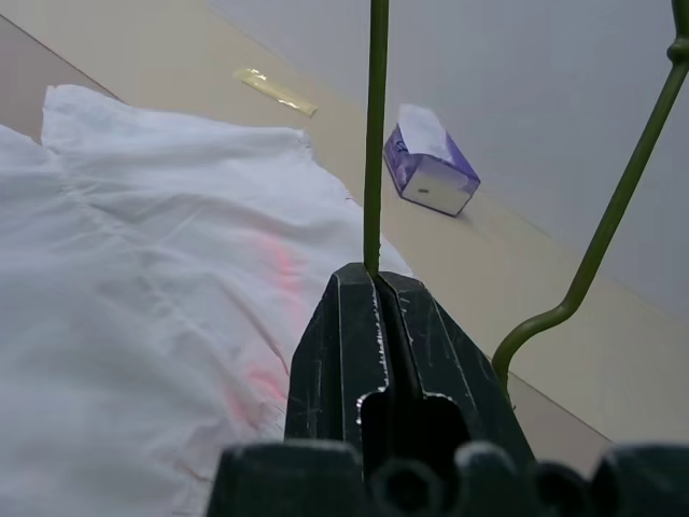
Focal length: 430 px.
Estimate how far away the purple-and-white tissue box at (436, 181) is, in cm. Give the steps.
True size ≈ 13.9 cm
Edges: (397, 126), (458, 213)
Apparent size = √((458 − 397)² + (213 − 126)²) = 106 px
Distance from the camera = focal length × true size / apparent size = 430 × 13.9 / 106 = 56.4 cm
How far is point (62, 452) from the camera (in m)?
0.166
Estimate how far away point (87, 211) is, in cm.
26.6
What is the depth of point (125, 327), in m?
0.218
